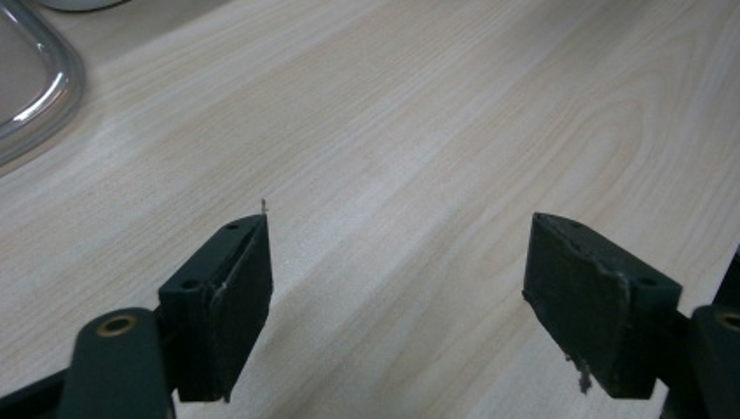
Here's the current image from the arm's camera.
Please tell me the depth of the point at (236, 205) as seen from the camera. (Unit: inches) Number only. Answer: 5.4
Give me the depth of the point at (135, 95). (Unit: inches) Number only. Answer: 6.1
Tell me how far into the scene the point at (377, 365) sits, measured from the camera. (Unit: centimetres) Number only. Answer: 11.5
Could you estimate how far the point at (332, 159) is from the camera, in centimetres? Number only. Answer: 14.9
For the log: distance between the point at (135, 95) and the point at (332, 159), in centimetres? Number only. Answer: 8.7
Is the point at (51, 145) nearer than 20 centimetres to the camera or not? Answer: Yes
